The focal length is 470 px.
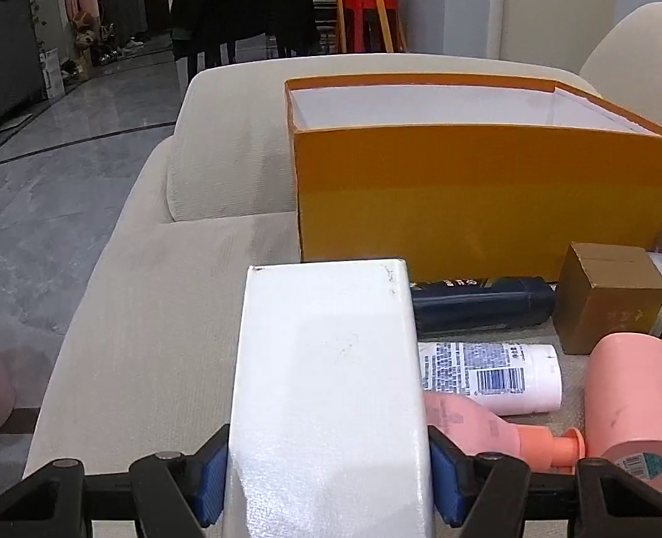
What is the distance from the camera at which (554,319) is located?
270 millimetres

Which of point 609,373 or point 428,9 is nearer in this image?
point 609,373

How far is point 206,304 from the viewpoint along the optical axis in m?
0.316

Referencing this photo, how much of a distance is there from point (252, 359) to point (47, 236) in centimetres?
133.6

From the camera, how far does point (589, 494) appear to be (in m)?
0.073

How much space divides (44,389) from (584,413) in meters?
0.853

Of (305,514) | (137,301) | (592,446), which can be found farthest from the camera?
(137,301)

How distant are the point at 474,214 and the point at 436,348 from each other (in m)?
0.083

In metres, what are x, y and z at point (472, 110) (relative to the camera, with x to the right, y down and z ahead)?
(0.138, -0.161, 0.437)

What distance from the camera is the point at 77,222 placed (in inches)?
49.07

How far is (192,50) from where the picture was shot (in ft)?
6.368

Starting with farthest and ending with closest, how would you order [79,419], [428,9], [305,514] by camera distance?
[428,9]
[79,419]
[305,514]

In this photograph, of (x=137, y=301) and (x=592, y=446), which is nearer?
(x=592, y=446)

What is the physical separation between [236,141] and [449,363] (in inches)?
13.54

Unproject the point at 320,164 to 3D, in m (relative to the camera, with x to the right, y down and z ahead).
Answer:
(-0.006, -0.055, 0.246)

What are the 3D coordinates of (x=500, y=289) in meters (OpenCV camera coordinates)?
(0.096, 0.010, 0.255)

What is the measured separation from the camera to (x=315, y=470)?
0.110 meters

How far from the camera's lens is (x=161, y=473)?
0.087 meters

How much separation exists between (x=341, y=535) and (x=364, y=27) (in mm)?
2378

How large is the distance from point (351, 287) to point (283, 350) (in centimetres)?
2.9

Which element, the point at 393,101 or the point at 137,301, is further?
the point at 393,101

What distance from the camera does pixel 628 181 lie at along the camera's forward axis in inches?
10.48

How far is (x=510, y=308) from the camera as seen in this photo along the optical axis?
0.253m
